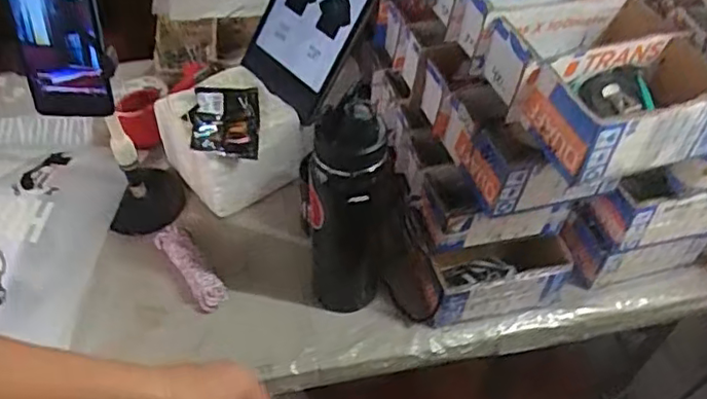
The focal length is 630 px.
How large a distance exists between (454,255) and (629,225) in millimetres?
198

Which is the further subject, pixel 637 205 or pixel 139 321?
pixel 139 321

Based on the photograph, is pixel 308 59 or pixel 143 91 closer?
pixel 308 59

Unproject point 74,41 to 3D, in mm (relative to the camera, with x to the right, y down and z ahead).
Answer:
(-258, -146, 586)

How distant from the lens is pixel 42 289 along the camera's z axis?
714 mm

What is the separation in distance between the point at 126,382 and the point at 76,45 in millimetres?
314

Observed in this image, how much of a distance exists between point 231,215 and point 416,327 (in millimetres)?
292

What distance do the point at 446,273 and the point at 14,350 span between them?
1.604 feet

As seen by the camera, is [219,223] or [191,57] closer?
[219,223]

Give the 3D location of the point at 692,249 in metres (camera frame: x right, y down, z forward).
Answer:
(0.415, 0.061, 0.778)

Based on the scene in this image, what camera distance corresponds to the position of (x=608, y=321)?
0.777 m

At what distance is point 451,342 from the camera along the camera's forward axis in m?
0.735

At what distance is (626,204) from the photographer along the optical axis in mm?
681

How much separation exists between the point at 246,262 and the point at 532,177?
1.308 ft

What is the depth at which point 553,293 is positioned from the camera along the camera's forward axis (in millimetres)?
769

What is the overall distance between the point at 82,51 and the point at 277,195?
338mm

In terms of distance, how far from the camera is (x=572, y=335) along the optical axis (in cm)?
77.1

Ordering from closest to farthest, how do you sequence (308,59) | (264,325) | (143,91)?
(264,325)
(308,59)
(143,91)

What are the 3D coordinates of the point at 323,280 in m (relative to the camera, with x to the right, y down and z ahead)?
(-0.039, 0.104, 0.816)

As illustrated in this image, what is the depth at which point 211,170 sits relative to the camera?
0.795 metres

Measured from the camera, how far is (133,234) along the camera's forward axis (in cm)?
83.2

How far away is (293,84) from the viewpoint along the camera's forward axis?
0.843 metres

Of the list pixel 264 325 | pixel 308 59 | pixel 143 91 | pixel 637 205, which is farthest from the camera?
pixel 143 91
